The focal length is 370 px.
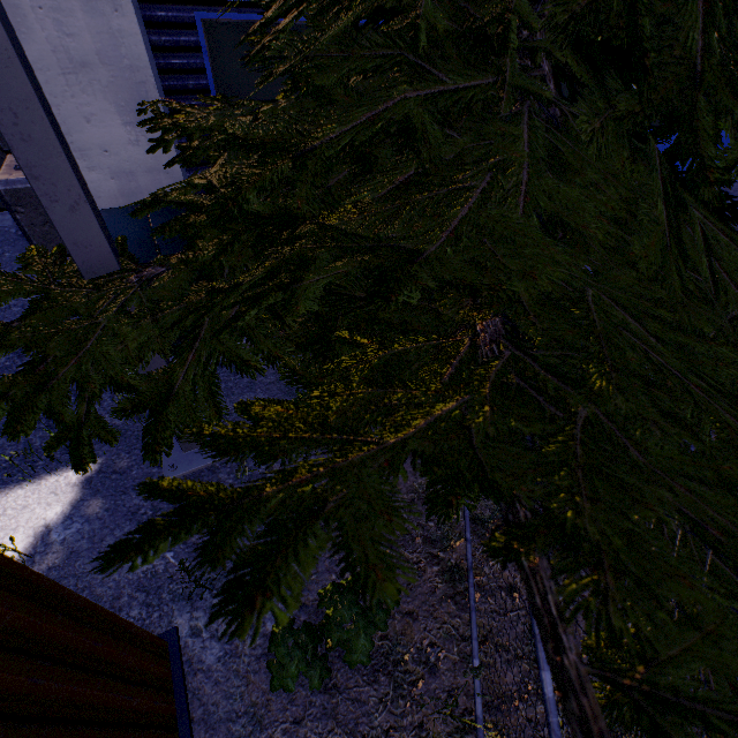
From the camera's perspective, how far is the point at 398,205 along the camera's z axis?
1481 mm

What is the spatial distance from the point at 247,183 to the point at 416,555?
102 inches

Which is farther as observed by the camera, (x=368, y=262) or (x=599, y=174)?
(x=599, y=174)

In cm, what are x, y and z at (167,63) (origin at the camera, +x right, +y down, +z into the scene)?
(-195, -295, 357)

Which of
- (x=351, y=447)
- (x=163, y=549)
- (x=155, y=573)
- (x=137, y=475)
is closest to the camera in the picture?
(x=163, y=549)

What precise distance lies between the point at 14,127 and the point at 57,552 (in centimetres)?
258

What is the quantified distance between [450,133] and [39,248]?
89.1 inches

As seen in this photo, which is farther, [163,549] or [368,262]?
[368,262]

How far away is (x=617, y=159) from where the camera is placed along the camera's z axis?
129 centimetres

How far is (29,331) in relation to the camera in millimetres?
1631

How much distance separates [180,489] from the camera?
0.60 m

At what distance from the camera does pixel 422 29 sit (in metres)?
1.60

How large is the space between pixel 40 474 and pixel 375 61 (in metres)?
3.64

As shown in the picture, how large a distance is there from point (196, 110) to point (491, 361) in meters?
3.99

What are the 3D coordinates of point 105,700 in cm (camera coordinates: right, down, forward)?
(-102, 128, 143)

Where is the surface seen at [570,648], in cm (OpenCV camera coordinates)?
(20, 28, 37)

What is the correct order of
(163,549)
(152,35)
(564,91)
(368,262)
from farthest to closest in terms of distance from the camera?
(564,91) > (152,35) > (368,262) > (163,549)

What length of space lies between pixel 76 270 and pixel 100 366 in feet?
2.18

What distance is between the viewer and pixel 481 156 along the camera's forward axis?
1614 millimetres

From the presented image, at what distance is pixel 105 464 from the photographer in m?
2.98

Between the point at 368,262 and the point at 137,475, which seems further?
the point at 137,475

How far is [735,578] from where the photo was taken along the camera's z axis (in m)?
1.22

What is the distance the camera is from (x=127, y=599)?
2.41 metres
